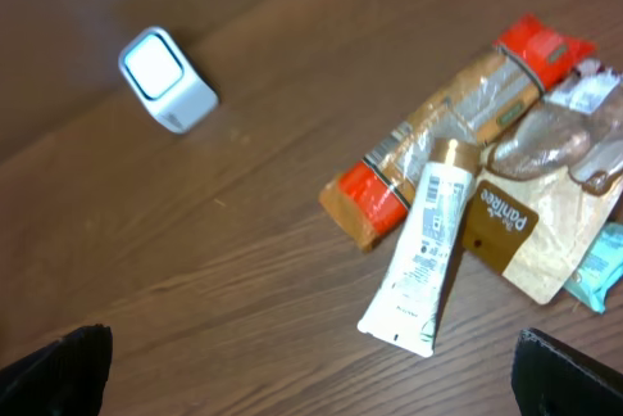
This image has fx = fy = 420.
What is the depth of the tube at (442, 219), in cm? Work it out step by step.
True size ≈ 20.7 cm
Opposite edges: (393, 343), (472, 145)
Apparent size = √((472 - 393)² + (343 - 145)²) = 213 px
Distance = focal length · true size / apparent size = 420 · 20.7 / 213 = 40.8 cm
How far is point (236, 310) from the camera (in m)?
0.510
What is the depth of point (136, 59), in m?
0.594
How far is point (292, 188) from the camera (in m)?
0.529
